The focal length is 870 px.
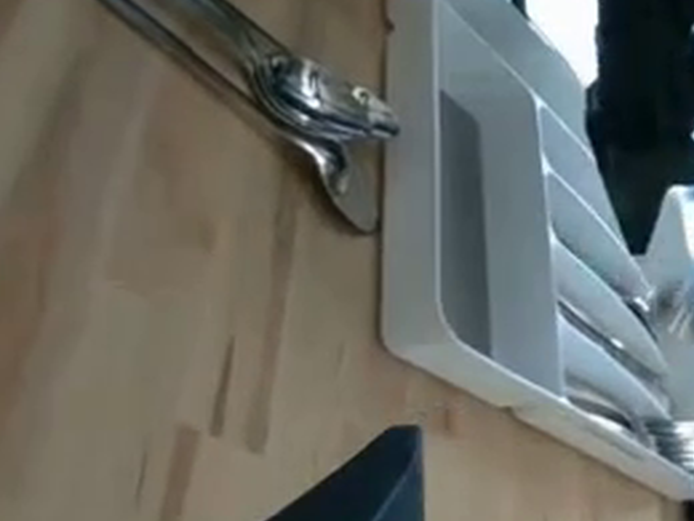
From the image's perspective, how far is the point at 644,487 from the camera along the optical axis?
0.63 meters

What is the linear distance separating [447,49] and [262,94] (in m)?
0.18

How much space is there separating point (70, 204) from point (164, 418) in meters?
0.09

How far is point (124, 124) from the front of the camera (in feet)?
1.23

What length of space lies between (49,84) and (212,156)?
0.251 ft

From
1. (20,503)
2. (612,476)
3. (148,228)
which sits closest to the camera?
(20,503)

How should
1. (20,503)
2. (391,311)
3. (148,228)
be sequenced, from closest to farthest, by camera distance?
1. (20,503)
2. (148,228)
3. (391,311)

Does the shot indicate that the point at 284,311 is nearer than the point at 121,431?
No

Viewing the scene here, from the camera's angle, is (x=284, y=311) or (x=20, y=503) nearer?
(x=20, y=503)

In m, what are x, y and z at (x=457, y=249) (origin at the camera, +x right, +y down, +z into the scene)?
(0.070, -0.007, 0.536)

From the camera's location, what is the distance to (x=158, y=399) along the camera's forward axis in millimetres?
335

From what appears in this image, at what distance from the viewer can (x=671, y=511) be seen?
0.65m

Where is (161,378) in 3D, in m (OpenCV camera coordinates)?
(-0.068, 0.045, 0.340)

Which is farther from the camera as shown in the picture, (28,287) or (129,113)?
(129,113)

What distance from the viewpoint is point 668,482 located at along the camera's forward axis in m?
0.61

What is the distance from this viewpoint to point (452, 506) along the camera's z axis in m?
0.44

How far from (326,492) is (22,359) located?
0.24m

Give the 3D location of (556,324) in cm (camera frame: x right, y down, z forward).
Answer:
(12.5, 3.8, 50.4)

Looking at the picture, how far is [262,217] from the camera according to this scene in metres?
0.41

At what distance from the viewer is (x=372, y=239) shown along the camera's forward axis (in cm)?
47.5

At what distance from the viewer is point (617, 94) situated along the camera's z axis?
49.7cm

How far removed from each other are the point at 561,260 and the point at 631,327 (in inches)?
4.15
